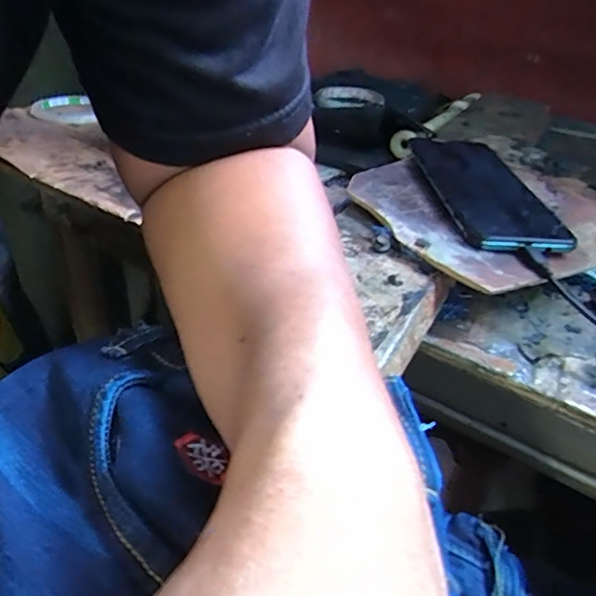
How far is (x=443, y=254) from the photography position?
12.30 inches

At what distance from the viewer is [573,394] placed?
10.52 inches

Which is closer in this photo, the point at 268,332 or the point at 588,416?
the point at 268,332

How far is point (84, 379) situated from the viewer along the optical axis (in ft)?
0.652

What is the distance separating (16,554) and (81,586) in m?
0.025

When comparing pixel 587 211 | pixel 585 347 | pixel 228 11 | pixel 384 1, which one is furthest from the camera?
pixel 384 1

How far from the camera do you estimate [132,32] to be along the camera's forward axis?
0.190 meters

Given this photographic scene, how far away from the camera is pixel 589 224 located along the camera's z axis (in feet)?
1.234

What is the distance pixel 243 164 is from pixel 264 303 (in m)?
0.100

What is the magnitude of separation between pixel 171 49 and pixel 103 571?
18.2 cm

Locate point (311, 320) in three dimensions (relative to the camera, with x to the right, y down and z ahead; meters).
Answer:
(0.004, 0.007, 0.144)

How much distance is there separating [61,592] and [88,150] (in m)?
0.474

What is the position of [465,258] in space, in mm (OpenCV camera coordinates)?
(104, -24, 309)

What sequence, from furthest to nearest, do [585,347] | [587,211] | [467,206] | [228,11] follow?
[587,211] > [467,206] > [585,347] > [228,11]

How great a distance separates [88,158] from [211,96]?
344 millimetres

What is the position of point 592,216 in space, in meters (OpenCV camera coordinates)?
(0.229, -0.063, 0.387)

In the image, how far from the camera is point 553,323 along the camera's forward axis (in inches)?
12.53

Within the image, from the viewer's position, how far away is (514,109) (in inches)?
24.93

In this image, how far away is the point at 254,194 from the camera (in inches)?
8.66

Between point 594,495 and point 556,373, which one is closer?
point 556,373

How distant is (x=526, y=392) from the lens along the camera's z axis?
0.272 meters

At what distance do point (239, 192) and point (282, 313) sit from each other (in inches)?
3.53

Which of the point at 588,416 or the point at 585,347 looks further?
the point at 585,347
